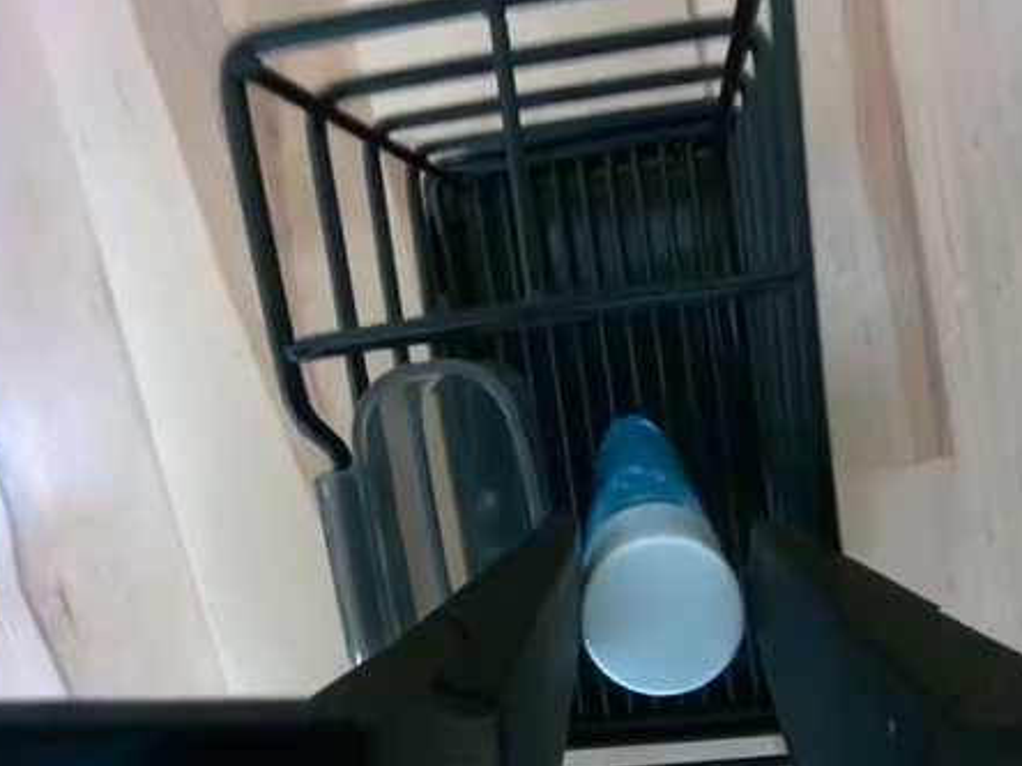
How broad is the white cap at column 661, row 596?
1.9 cm
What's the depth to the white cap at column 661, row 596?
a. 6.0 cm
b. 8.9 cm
b
